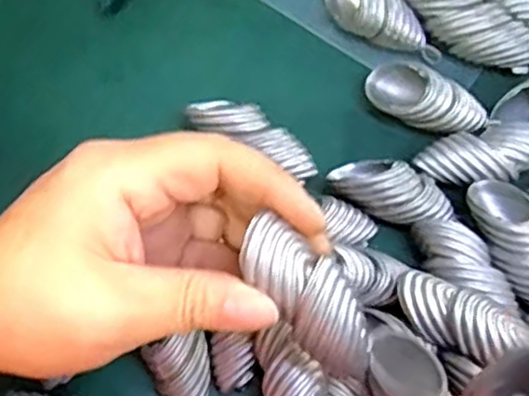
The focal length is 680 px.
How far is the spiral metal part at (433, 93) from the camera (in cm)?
32.8
